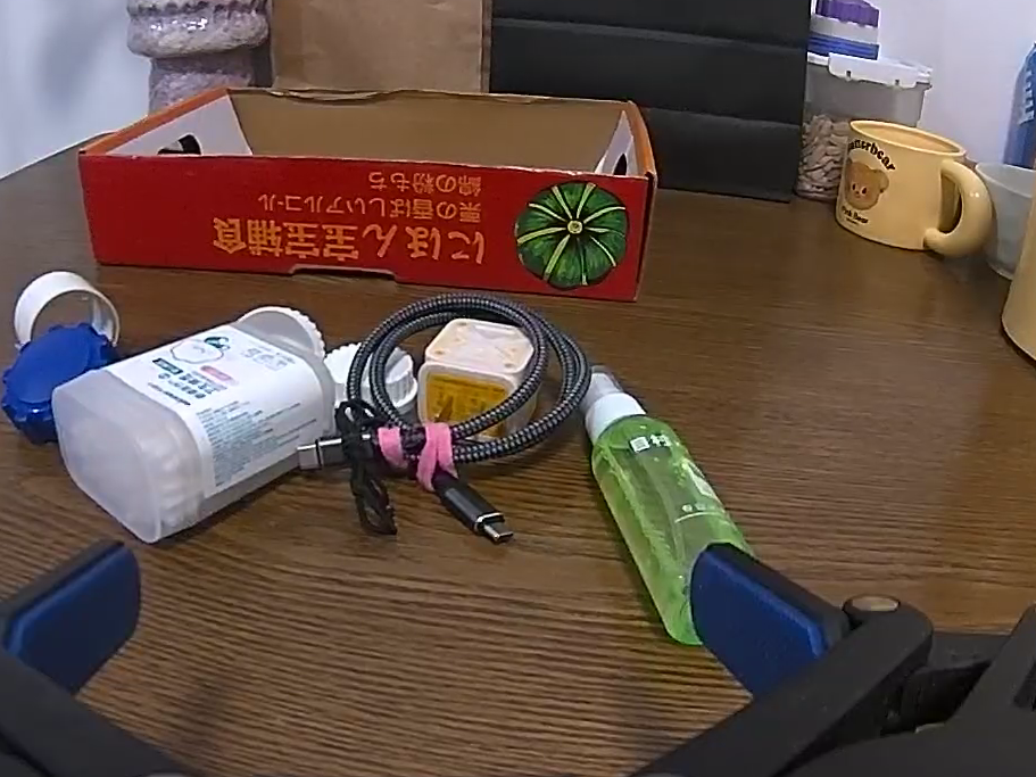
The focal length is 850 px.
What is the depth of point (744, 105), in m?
0.61
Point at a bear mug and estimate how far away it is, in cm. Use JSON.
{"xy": [905, 182], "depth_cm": 52.7}
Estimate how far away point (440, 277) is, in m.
0.46
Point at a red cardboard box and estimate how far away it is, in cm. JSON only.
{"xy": [502, 192], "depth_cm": 43.0}
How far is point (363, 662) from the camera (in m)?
0.23
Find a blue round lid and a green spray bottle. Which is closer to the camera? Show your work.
Blue round lid: pixel (65, 352), depth ≈ 32.6 cm
Green spray bottle: pixel (665, 505), depth ≈ 24.5 cm
Depths: 24.5 < 32.6
Closer: green spray bottle
